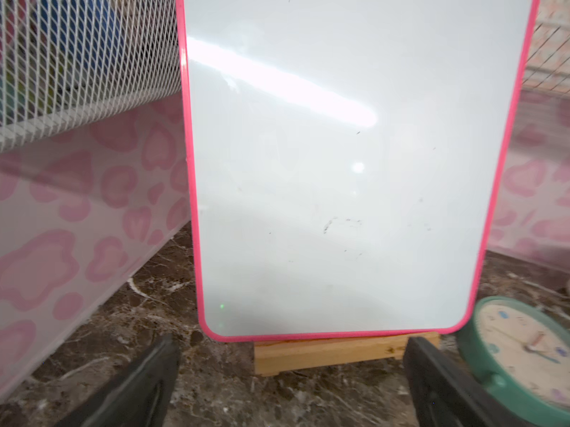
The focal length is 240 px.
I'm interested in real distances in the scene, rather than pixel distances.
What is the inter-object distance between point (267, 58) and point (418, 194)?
6.57 inches

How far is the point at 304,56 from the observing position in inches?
7.18

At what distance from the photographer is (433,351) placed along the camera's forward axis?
8.3cm

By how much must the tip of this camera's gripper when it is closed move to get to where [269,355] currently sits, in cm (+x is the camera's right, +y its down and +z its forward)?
(-1.7, 7.2, 12.5)

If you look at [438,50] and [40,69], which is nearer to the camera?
[40,69]

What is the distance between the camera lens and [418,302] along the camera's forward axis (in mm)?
239

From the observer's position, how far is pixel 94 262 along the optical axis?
1.114 feet

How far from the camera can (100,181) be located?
319mm

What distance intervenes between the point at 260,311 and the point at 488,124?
25.8cm

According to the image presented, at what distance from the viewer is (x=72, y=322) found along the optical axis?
329 millimetres

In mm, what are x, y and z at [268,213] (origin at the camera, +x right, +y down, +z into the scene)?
(-14, 0, 211)

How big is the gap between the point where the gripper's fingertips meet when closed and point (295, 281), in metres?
0.133

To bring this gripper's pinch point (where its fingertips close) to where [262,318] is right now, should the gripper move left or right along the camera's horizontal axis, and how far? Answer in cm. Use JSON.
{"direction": "left", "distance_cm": 2.4}

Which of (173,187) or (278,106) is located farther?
(173,187)

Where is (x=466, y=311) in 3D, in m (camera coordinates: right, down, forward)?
(0.190, 0.096, 0.245)

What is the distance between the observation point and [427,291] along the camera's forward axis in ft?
0.778

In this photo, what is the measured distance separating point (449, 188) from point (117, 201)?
1.351 ft

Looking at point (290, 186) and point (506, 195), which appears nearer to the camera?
point (290, 186)

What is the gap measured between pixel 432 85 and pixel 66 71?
270mm

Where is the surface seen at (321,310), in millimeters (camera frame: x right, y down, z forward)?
(36, 90, 236)

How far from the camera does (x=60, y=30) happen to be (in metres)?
0.160

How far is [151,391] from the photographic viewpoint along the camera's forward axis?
0.080 meters

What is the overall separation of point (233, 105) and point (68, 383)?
0.990ft

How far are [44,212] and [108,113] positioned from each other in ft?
0.541

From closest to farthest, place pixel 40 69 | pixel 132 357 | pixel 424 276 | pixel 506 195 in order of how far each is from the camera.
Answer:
pixel 40 69 → pixel 424 276 → pixel 132 357 → pixel 506 195

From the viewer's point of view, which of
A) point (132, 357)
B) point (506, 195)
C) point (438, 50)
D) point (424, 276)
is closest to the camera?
point (438, 50)

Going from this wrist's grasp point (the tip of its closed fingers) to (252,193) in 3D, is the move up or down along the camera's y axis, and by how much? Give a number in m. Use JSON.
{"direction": "up", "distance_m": 0.066}
